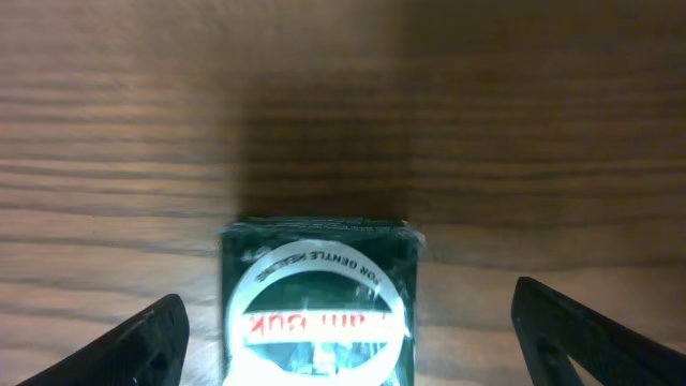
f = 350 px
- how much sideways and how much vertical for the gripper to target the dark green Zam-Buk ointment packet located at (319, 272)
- The horizontal and vertical correction to target the dark green Zam-Buk ointment packet is 0.5 centimetres to the left and 1.1 centimetres up.
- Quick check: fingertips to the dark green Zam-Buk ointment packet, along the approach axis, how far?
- Depth-wise, along the approach, the dark green Zam-Buk ointment packet lies in front of the fingers by 0.6 centimetres.
